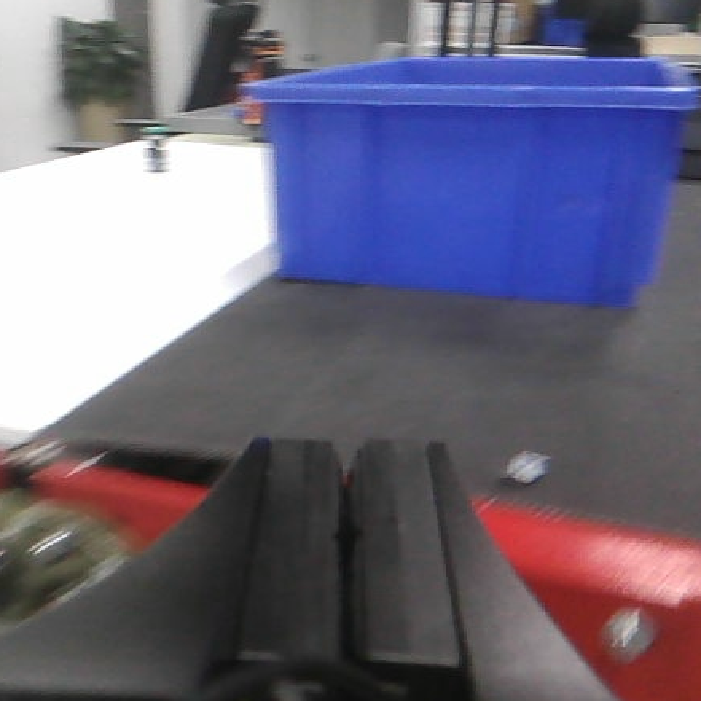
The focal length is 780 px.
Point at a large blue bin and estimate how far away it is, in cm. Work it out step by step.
Location: (472, 176)
Opposite edges: (276, 175), (671, 183)
Size in pixels = sqrt((671 - 276)^2 + (183 - 175)^2) = 395 px
True size ≈ 31.1 cm
Depth = focal length * true size / size in pixels = 780 * 31.1 / 395 = 61.4 cm
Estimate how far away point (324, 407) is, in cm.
48.3
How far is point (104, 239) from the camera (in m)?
0.880
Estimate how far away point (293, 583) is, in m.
0.081
